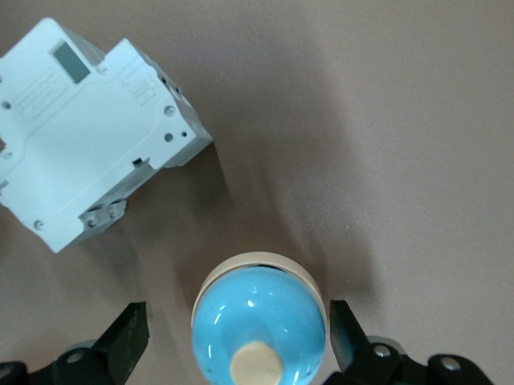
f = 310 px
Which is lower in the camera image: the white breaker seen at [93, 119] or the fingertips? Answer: the fingertips
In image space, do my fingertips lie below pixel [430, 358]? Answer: no
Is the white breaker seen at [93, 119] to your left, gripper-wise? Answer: yes
